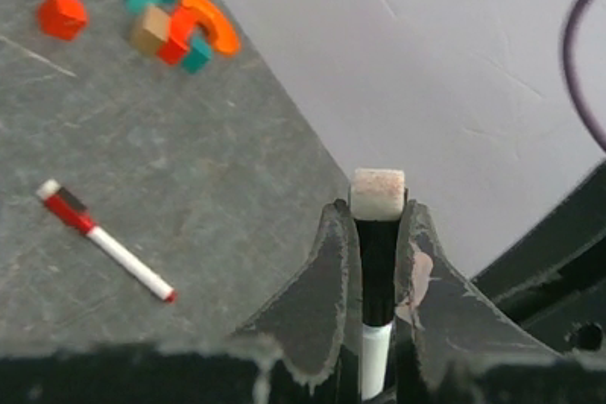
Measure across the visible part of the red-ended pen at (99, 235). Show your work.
True span ≈ 11.3 cm
Opposite edges: (41, 185), (173, 299)
Span in pixels = √((173 − 41)² + (299 − 185)²) = 174 px
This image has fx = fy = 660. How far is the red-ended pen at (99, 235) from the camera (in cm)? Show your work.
Depth = focal length × true span ÷ span in pixels = 660 × 11.3 ÷ 174 = 42.9 cm
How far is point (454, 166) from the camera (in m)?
0.824
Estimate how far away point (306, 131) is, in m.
0.813
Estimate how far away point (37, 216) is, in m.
0.407
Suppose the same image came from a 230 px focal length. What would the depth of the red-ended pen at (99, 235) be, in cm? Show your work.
Depth = focal length × true span ÷ span in pixels = 230 × 11.3 ÷ 174 = 14.9 cm
